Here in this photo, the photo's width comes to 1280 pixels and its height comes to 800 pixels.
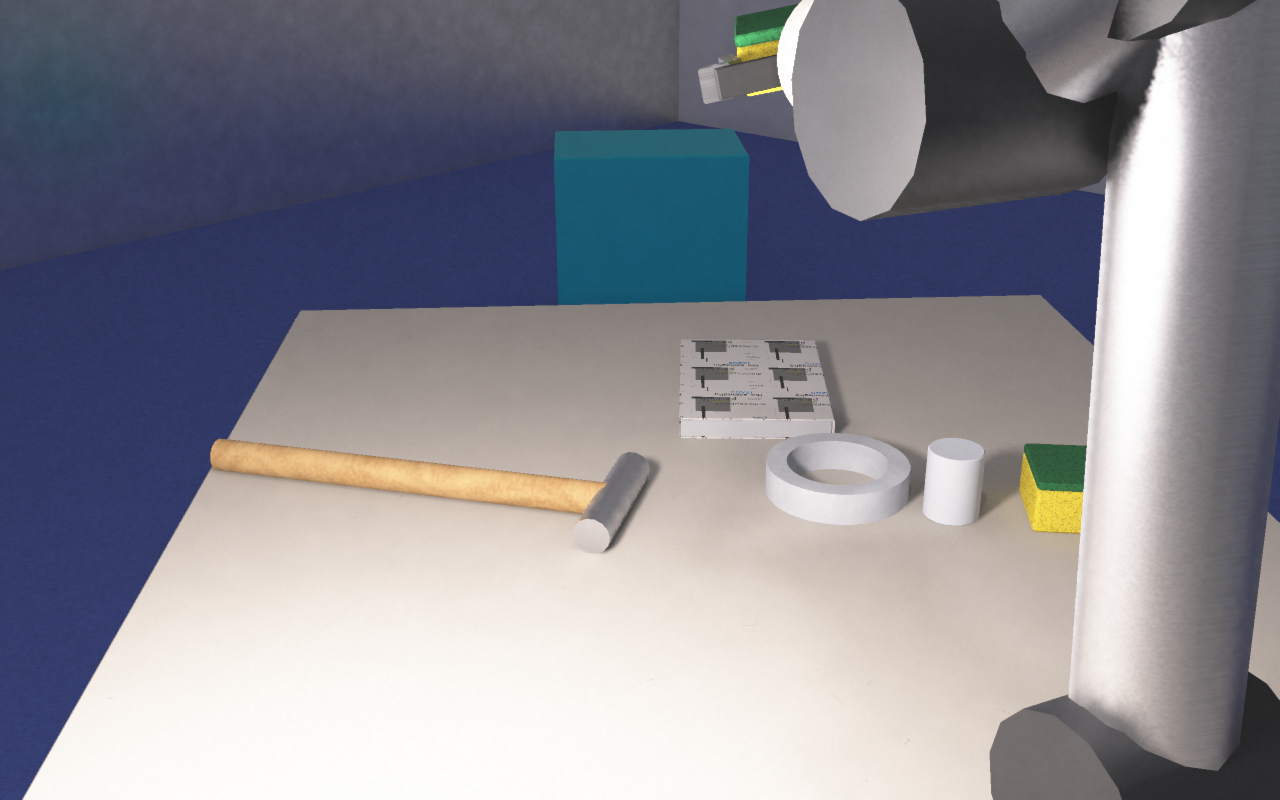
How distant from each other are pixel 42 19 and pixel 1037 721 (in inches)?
141.08

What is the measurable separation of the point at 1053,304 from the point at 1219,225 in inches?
115.44

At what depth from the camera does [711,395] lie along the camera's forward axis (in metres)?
1.115

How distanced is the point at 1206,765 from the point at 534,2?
448.6 centimetres

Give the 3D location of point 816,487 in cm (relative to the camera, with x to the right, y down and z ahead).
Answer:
(12.6, 6.3, 94.1)

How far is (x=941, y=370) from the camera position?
1213mm

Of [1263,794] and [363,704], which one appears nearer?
[1263,794]

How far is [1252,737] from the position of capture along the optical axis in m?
0.510

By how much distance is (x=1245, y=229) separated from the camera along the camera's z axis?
1.414 feet

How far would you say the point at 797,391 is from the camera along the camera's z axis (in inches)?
44.16

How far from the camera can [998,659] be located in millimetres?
784

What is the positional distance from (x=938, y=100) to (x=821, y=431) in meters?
0.663

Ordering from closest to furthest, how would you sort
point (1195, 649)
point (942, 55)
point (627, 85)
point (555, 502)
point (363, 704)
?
point (942, 55), point (1195, 649), point (363, 704), point (555, 502), point (627, 85)

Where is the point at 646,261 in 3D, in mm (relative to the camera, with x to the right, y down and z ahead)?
(15, -313, 2977)

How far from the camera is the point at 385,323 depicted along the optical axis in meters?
1.340

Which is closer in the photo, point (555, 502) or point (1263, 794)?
point (1263, 794)

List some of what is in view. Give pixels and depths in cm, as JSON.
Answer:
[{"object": "book", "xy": [752, 389], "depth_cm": 112.6}]

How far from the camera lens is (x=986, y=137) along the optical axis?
0.437m
